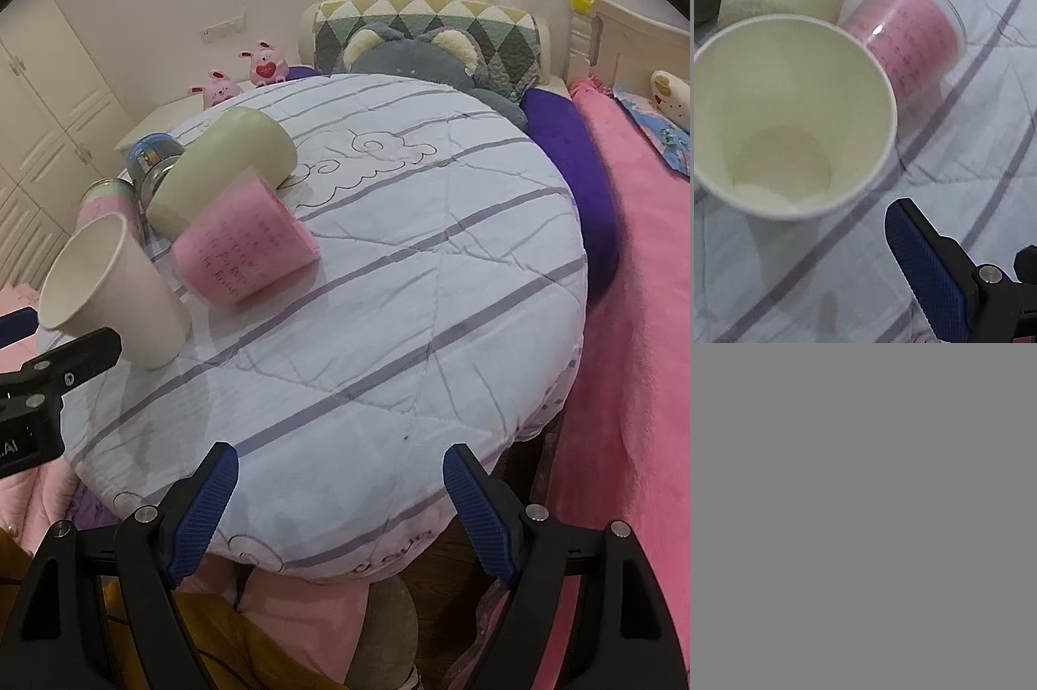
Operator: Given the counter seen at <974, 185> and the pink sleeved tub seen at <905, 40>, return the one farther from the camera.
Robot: counter
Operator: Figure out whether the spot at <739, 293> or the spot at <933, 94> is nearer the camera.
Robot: spot at <739, 293>
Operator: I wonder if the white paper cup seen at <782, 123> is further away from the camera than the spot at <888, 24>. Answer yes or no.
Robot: Yes
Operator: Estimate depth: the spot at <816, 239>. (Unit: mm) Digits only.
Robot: 176
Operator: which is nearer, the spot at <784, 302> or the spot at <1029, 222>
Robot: spot at <784, 302>
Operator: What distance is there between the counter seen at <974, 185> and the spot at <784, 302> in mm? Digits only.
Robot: 122
